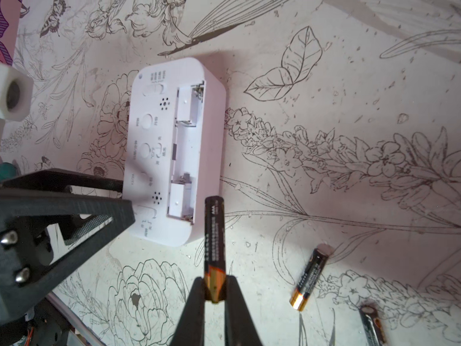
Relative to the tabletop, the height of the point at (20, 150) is 0.0 cm.
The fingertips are 8.2 cm off the tabletop.
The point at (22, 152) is 0.0 cm above the tabletop.
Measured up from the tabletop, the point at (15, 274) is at 11.9 cm.
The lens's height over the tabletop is 17.0 cm.
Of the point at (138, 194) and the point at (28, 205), the point at (138, 194) is lower.
